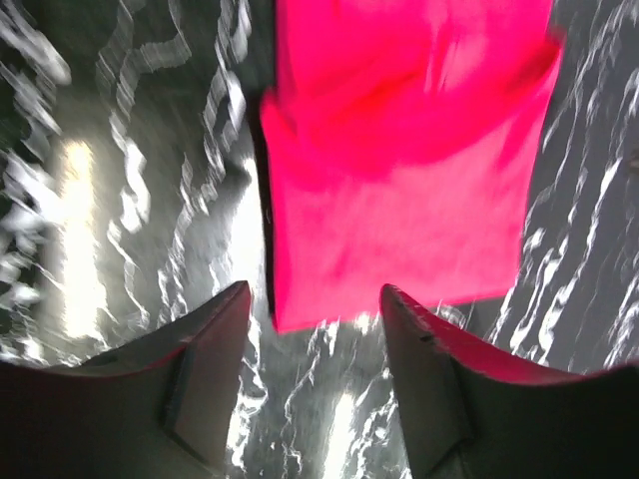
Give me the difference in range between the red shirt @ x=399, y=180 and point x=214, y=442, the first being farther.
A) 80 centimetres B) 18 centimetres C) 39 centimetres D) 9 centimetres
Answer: B)
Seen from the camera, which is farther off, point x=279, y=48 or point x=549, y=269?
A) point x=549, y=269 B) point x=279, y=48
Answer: A)
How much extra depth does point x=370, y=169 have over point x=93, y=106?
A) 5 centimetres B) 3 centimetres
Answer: A)
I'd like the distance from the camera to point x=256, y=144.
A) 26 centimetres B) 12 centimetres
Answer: A)
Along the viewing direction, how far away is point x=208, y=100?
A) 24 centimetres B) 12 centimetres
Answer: A)
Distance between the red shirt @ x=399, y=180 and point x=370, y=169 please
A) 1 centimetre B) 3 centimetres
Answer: B)
